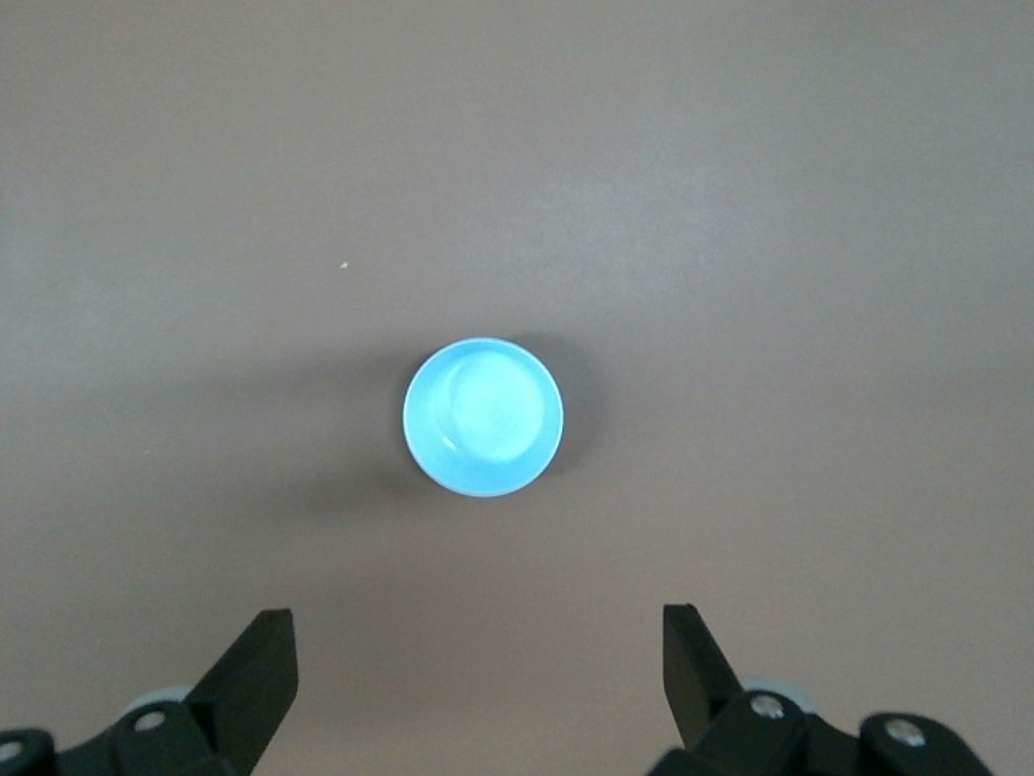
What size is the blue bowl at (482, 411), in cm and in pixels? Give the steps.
Physical span ≈ 12.4 cm
Edges: (404, 417), (563, 417)
Apparent span = 563 - 404 = 159 px
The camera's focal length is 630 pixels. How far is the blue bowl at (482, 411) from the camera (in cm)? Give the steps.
Depth = focal length · physical span / apparent span = 630 · 12.4 / 159 = 49.1 cm
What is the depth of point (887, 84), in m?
0.470
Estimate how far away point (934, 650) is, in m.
0.537
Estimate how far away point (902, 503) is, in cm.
51.8
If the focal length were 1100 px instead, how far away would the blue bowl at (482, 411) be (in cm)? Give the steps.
Depth = focal length · physical span / apparent span = 1100 · 12.4 / 159 = 85.8 cm
